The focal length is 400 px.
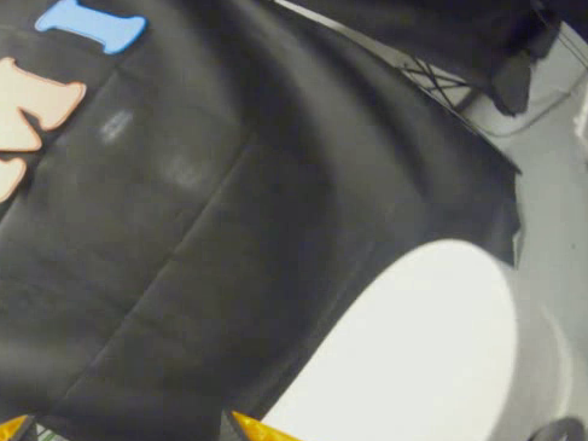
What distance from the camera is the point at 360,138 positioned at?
0.830m

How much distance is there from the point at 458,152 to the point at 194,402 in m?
0.850

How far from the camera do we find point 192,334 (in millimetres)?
691

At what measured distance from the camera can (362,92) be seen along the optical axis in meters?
0.862

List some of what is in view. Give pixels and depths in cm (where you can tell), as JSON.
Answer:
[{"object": "black cloth wall", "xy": [173, 215], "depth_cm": 71.1}, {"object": "white toilet", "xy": [541, 386]}]

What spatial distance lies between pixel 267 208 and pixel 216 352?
1.067ft

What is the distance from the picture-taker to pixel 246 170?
0.759 meters

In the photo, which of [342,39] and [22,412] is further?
[342,39]

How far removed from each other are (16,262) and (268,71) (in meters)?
0.712

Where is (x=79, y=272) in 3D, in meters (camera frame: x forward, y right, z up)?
(0.659, -0.401, -0.110)

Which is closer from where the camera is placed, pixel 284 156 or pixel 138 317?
pixel 138 317

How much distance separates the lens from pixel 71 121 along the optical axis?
0.701 meters

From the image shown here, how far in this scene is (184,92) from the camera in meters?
0.762

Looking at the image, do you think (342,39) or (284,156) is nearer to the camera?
(284,156)

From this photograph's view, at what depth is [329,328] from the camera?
75.4 centimetres

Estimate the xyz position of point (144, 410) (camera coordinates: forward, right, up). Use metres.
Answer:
(0.651, -0.267, -0.428)

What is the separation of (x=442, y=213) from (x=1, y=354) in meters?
1.001

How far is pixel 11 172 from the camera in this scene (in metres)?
0.646
